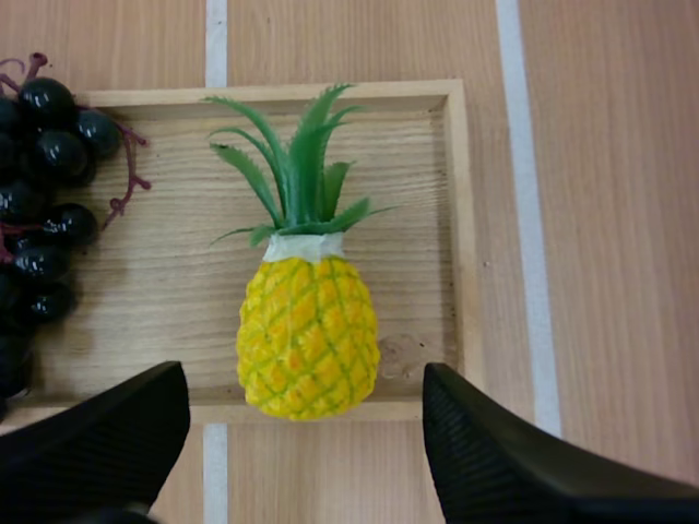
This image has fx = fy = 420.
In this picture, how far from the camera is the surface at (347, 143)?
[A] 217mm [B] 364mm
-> [A] 217mm
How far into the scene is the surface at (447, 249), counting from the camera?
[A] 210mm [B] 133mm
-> [A] 210mm
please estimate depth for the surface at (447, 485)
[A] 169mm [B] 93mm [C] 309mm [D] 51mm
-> [B] 93mm
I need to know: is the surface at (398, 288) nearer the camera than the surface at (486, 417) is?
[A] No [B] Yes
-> [A] No
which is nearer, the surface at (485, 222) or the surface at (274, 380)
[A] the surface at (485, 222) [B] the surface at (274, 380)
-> [B] the surface at (274, 380)
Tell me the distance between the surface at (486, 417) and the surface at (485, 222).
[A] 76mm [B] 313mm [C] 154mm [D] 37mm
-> [C] 154mm
